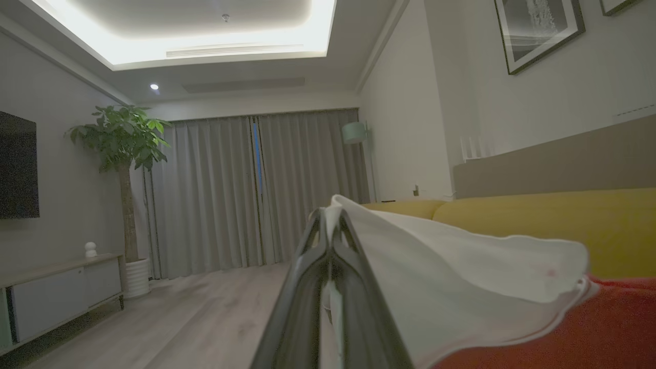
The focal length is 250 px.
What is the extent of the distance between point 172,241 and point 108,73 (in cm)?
198.9

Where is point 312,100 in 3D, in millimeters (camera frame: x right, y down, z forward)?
(-205, -1317, 3441)

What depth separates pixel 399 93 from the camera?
225.9cm

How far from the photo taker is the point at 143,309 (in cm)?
204.7

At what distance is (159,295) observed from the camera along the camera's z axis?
7.932 ft

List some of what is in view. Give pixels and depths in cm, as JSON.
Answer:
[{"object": "curtains", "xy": [246, 195], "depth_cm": 332.0}, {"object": "low cabinet", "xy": [57, 292], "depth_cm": 149.5}, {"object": "pale green floor lamp", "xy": [353, 132], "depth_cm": 296.3}, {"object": "potted tree", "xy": [120, 138], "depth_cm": 230.1}]

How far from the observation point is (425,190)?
2.00 metres

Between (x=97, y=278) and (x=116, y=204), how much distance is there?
104.4 cm

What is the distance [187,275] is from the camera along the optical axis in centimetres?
309.8

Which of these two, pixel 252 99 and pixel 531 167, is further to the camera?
pixel 252 99

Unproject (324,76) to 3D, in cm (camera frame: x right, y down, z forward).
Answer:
(-3.9, -152.6, 317.6)

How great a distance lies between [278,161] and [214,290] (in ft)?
5.77

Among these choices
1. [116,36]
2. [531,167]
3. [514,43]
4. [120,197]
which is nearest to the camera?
[531,167]

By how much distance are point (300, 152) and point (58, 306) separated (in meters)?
2.70

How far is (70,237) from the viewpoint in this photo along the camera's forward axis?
197.7 centimetres

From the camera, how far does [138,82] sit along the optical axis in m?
2.73

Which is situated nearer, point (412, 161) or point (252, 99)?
point (412, 161)

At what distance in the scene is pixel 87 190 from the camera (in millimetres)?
2228
